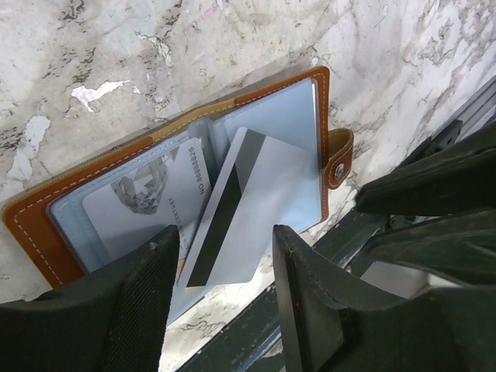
Prompt: left or right of the jaws: the white credit card @ (262, 166)
Response: right

Prompt: What is the forward (approach-axis) distance from the jaw tips to the white credit card @ (262, 166) in centimetres? Just the number.
Response: 3.7

Prompt: What's the sideways correction so the jaws line up with the card holder @ (25, 212) in centimetres? Just the number. Use signs: + is right.
Response: -6.3

